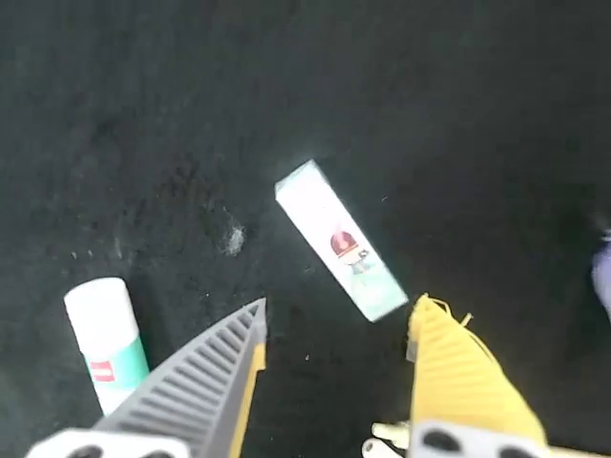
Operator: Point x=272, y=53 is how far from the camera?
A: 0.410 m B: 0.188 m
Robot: B
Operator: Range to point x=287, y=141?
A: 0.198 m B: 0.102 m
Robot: A
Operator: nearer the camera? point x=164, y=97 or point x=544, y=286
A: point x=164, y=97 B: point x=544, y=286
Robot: A
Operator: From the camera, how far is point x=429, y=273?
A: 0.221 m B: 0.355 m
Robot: A
